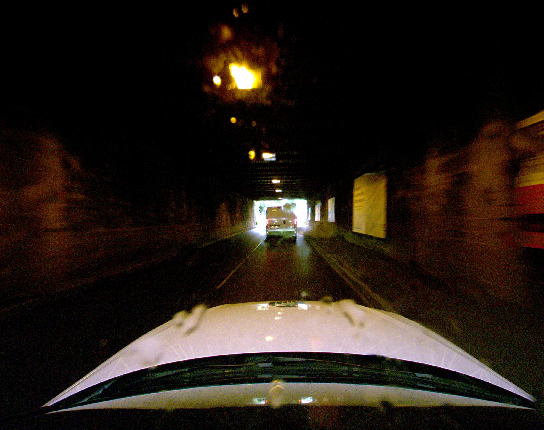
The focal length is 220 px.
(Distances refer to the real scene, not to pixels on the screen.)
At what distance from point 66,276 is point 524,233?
347 inches

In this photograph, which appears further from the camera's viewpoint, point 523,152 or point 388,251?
point 388,251

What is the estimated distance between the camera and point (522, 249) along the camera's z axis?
9.76ft

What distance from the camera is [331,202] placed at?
1643cm

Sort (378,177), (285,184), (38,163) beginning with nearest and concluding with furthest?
(38,163)
(378,177)
(285,184)

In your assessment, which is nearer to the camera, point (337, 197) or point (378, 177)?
point (378, 177)

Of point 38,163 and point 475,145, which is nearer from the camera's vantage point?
point 475,145

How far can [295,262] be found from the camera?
7.36 metres

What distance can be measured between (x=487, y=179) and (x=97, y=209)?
893 cm

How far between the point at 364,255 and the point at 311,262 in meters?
1.75

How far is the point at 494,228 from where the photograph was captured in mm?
3382

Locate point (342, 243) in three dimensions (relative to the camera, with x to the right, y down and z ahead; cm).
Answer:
(341, 138, 1052)

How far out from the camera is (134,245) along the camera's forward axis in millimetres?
7824

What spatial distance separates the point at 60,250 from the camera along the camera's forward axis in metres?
5.38

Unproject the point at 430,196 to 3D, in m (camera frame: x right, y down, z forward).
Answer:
(3.73, -0.43, 5.01)

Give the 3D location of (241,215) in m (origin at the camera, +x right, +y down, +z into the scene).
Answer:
(-3.48, 0.06, 26.16)

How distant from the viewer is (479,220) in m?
3.68

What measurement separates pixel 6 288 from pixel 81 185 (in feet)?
8.67

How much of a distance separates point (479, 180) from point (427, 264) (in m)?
2.20

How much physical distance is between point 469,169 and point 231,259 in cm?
707

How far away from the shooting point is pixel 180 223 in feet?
36.6

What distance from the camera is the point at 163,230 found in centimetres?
969

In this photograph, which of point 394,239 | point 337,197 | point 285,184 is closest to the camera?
point 394,239
